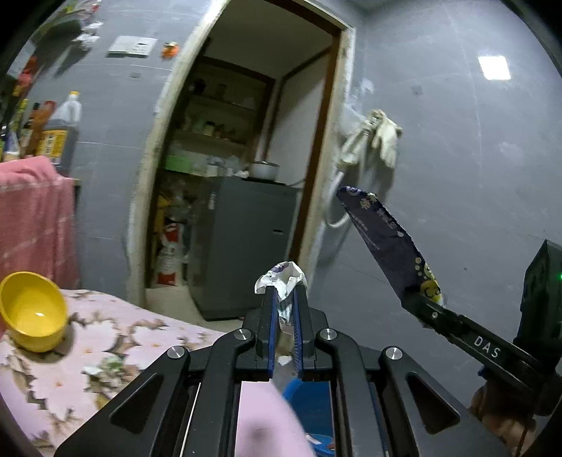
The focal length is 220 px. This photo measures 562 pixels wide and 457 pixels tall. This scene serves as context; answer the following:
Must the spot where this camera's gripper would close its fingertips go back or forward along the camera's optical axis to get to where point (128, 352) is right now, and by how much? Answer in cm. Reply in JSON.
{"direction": "forward", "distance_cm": 10.2}

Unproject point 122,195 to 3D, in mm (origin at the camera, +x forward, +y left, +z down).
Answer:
(541, 511, -132)

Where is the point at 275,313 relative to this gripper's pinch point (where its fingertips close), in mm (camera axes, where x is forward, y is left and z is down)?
(-36, 3, 0)

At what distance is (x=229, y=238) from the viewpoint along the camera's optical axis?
1149 millimetres

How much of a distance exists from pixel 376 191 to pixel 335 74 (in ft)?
2.223

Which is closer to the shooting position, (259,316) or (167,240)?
(259,316)

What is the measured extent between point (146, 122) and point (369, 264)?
982 mm

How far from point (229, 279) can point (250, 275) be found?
130mm

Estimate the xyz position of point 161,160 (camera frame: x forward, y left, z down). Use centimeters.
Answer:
(131.1, 87.0, -55.2)

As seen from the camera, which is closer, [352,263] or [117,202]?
[117,202]

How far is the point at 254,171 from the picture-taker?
133.7cm

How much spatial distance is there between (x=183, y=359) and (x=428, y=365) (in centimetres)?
81.1

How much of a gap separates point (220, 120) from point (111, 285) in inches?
70.48

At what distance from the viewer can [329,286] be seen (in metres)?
1.004

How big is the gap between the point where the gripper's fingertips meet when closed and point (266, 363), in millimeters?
65

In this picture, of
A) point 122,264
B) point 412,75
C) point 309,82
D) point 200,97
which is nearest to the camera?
point 122,264

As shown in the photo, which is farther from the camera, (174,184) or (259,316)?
(174,184)

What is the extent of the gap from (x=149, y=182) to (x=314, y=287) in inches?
32.98

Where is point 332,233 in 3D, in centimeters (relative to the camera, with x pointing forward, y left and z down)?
(98.7, -23.5, -1.8)

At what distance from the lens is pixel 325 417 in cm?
43.6

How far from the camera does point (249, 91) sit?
1829mm

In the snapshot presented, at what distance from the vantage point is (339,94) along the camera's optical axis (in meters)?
0.875

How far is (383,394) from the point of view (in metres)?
0.054

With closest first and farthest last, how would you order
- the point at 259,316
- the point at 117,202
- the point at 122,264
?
the point at 259,316 < the point at 117,202 < the point at 122,264

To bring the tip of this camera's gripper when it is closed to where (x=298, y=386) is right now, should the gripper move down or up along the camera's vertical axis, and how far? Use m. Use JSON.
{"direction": "down", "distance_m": 0.290}

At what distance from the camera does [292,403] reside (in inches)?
14.84

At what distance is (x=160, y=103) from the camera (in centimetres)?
53.1
